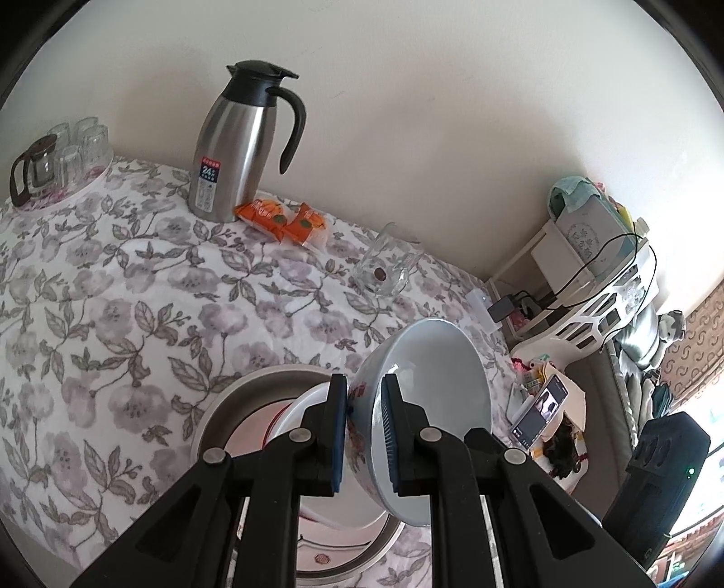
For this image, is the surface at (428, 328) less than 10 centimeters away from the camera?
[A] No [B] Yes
[A] No
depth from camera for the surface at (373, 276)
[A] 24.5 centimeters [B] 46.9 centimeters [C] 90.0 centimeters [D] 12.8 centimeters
[B] 46.9 centimeters
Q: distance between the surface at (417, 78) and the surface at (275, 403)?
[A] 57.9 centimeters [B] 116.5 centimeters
[A] 57.9 centimeters
